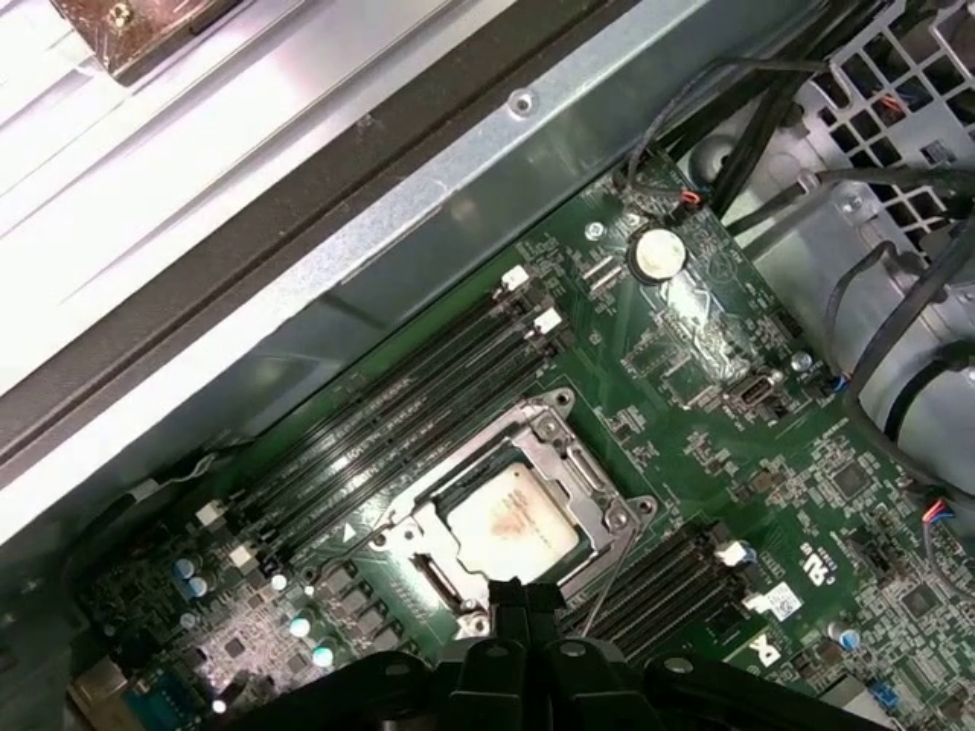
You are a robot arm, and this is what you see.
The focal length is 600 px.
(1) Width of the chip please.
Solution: 4.3 centimeters
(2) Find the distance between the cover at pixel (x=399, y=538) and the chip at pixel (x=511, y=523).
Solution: 4.5 centimeters
